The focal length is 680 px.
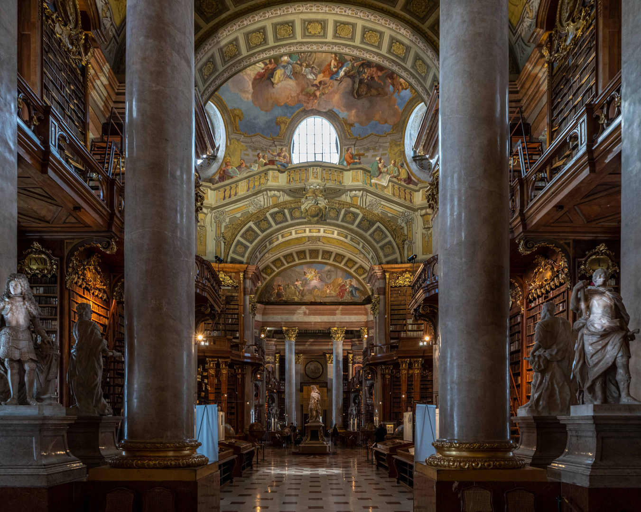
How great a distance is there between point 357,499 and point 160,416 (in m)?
5.37

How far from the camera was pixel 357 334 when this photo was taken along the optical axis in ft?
135

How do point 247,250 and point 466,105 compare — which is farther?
point 247,250

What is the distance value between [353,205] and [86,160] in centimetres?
1691

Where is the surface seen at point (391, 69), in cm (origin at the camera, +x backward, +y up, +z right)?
(-1766, 485, 184)

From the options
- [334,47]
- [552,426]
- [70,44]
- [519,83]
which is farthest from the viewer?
[334,47]

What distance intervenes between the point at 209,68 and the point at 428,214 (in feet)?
37.0

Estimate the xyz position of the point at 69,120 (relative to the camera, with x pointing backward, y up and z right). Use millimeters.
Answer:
(-11711, 2350, -4340)

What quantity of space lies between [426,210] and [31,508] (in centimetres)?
2113

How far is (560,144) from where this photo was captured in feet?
30.0

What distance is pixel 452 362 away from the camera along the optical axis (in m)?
5.49

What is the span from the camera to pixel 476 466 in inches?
205

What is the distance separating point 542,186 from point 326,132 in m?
16.6

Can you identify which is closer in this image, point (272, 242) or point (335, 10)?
point (335, 10)

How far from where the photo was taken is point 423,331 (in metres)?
24.7

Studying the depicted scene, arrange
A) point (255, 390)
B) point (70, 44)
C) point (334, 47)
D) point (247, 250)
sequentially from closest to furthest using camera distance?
1. point (70, 44)
2. point (334, 47)
3. point (247, 250)
4. point (255, 390)

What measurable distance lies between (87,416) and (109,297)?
266 inches

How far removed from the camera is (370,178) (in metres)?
25.4

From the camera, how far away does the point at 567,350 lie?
22.6ft

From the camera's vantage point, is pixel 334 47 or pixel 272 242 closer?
pixel 334 47

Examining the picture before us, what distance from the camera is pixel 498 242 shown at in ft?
18.3

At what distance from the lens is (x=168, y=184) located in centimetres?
575

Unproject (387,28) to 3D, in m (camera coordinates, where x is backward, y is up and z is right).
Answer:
(-16.20, 5.44, 1.60)
